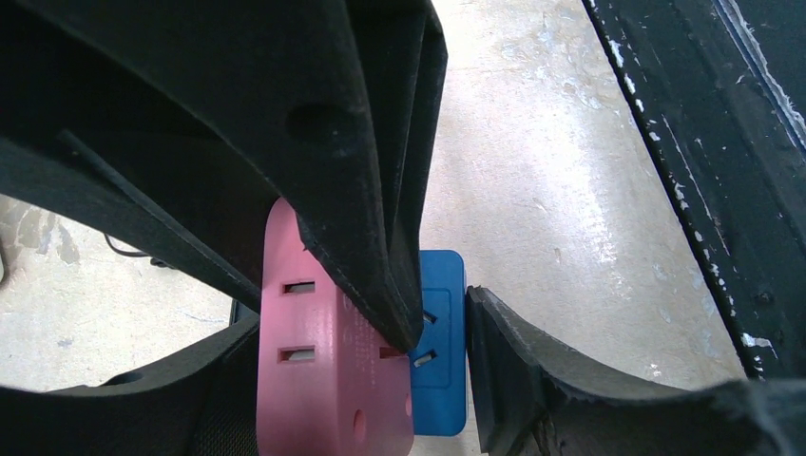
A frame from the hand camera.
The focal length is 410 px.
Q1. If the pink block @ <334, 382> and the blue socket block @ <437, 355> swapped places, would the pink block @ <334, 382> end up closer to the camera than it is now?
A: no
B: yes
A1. A

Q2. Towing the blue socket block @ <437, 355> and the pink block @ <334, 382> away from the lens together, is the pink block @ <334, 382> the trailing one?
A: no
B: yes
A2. B

